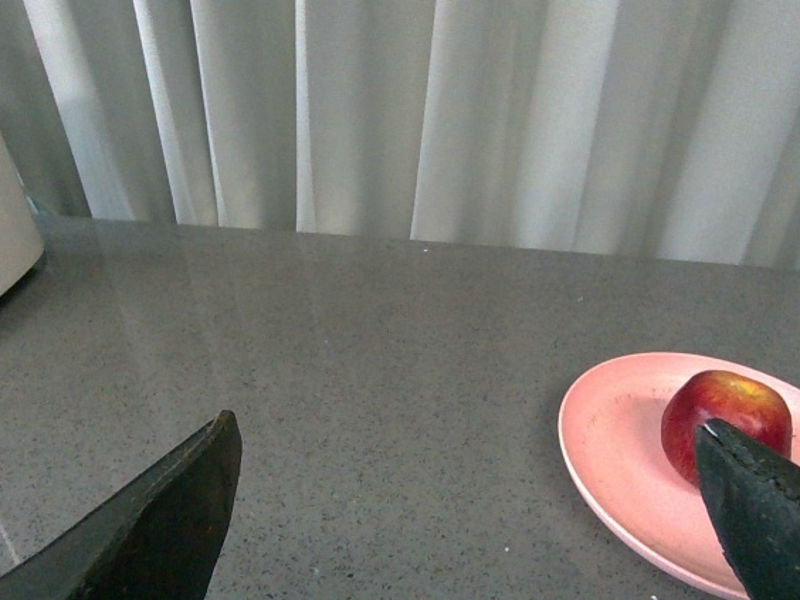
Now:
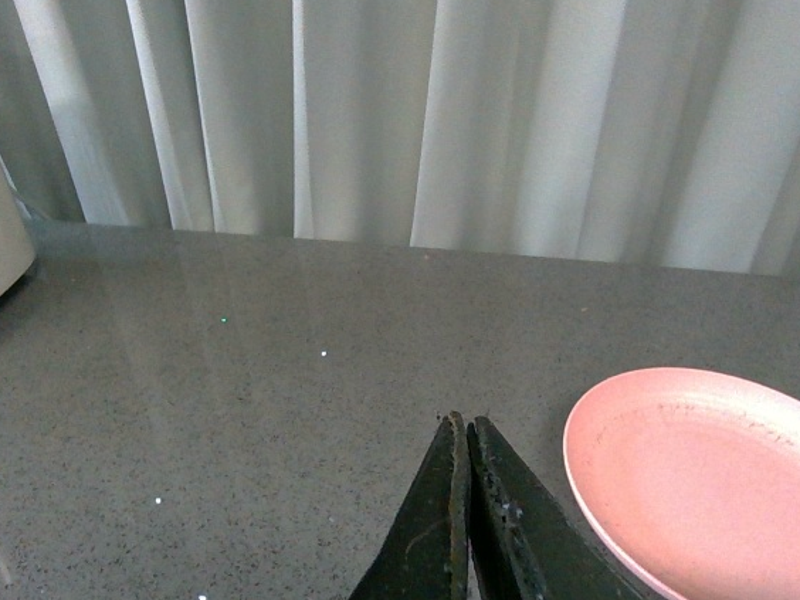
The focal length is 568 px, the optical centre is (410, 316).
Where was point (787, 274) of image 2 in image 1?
[779, 266]
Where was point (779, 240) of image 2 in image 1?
[771, 232]
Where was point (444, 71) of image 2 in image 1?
[443, 67]
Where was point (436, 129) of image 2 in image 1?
[435, 124]
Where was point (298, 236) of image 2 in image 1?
[300, 230]
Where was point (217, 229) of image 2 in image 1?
[221, 223]
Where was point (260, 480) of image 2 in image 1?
[266, 459]
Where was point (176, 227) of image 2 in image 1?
[181, 222]
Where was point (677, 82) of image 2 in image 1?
[670, 78]
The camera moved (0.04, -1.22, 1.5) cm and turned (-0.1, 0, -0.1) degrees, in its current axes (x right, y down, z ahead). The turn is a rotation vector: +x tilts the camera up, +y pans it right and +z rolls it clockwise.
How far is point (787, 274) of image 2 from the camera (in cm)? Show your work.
In image 1: (779, 266)
Lens distortion: small
Corrected for the turn = (779, 266) rotated by (0.1, 0, 0.1) degrees = (779, 266)
Parallax in x = 779 - 787 = -8 px, too small to triangulate
Depth by eye ≈ 69.7 cm
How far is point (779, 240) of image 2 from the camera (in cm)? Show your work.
In image 1: (771, 232)
Lens distortion: small
Corrected for the turn = (771, 232) rotated by (0.1, 0, 0.1) degrees = (771, 232)
Parallax in x = 771 - 779 = -8 px, too small to triangulate
Depth by eye ≈ 67.6 cm
